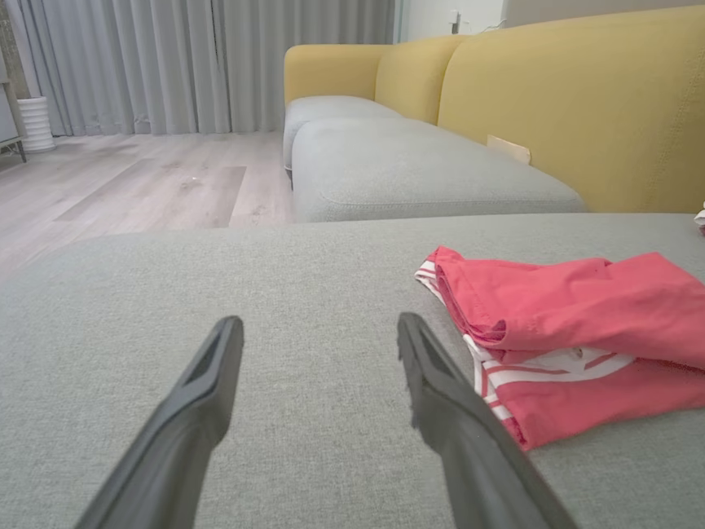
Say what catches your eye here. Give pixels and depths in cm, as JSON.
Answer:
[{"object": "garment", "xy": [595, 339], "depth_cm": 23.1}]

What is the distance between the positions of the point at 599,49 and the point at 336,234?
0.780m

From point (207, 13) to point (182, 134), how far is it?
38.87 inches

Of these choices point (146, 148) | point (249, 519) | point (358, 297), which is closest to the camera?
point (249, 519)

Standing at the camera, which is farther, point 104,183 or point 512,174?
point 104,183

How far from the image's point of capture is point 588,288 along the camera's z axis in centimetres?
29.2

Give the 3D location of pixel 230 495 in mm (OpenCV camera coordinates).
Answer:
(-62, 119, 190)

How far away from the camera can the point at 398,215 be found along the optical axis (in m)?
0.758

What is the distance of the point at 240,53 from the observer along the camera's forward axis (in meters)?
3.430

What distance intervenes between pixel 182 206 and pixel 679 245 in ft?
5.607

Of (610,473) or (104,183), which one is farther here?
(104,183)

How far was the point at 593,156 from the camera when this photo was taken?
0.876 m

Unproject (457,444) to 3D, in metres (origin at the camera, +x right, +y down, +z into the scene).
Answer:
(0.019, 0.033, 0.072)

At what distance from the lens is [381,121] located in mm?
1513

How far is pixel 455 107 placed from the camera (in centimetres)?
157.4

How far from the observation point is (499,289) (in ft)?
1.004

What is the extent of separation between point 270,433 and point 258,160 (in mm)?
2569

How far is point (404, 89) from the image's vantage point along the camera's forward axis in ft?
6.903
